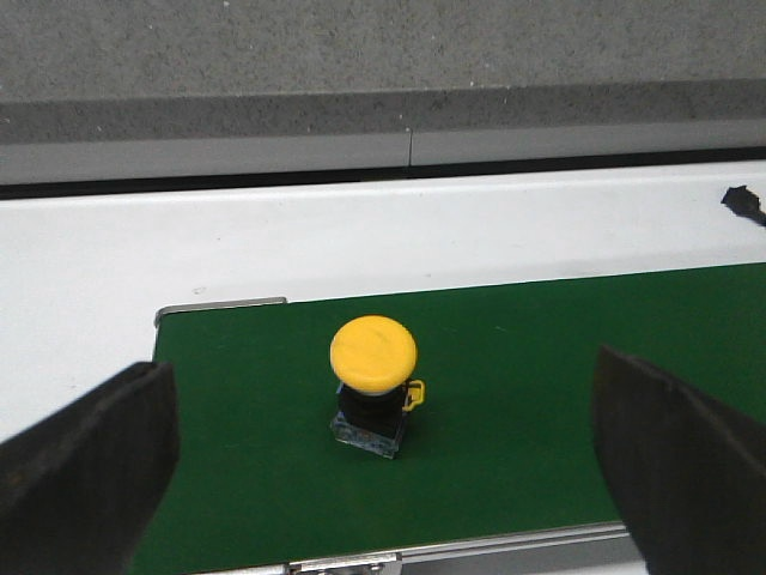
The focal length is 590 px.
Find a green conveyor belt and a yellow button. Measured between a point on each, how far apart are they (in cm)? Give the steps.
Green conveyor belt: pixel (496, 460), depth ≈ 29.8 cm
Yellow button: pixel (374, 350), depth ≈ 24.9 cm
Offset across the image ≈ 8.8 cm
Depth offset = 29.8 - 24.9 = 4.9 cm
Total distance = √(offset across the image² + depth offset²) = √(8.8² + 4.9²) = 10.1 cm
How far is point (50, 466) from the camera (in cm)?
6.6
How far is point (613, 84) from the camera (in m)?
0.486
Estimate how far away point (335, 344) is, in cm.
25.1
